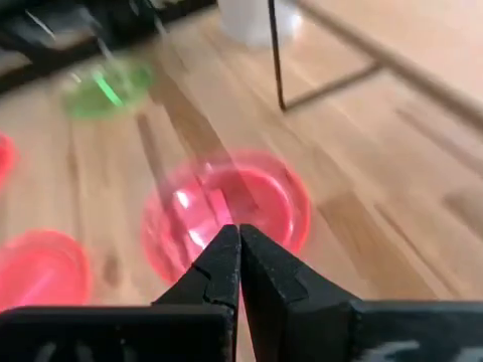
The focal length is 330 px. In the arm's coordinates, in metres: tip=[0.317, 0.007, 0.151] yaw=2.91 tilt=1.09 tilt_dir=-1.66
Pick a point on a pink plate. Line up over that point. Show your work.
Pink plate: at (226, 217)
Spot straight below the gripper: (285, 357)
Gap right in the picture ≈ -0.037 m
Gap up in the picture ≈ 0.124 m
Picture right, in the arm's axes = (cos(yaw), sin(yaw)) = (cos(2.91), sin(2.91)) = (-0.973, 0.230)
Picture up, in the arm's axes = (-sin(yaw), cos(yaw)) = (-0.230, -0.973)
Move = gap right · picture right + gap up · picture up = -0.037 · (-0.973, 0.230) + 0.124 · (-0.230, -0.973) = (0.007, -0.129) m
Goal = tip + move = (0.317, 0.007) + (0.007, -0.129) = (0.324, -0.122) m
Distance to move = √(0.007² + (-0.129)²) = 0.129 m
Lined up before moving (within 0.02 m)? 0.129 ≥ 0.02, so no
